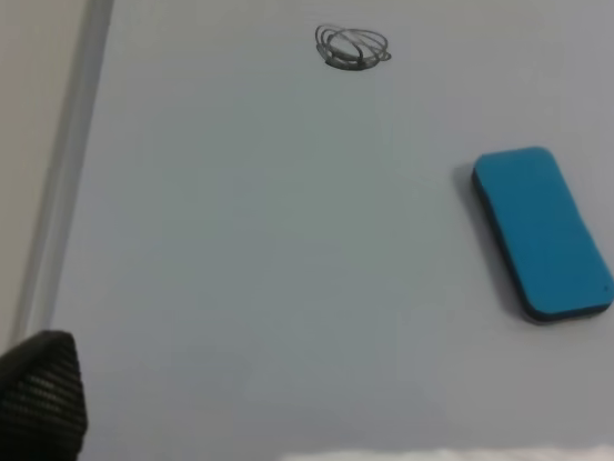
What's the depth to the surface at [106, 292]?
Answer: The camera is 470mm from the surface at [106, 292].
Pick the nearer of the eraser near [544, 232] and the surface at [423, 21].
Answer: It looks like the eraser near [544, 232] is nearer.
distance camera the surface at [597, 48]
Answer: Close to 557mm.
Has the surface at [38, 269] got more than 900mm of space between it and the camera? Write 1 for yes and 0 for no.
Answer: 0
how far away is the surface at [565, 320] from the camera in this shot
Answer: Its depth is about 440mm.
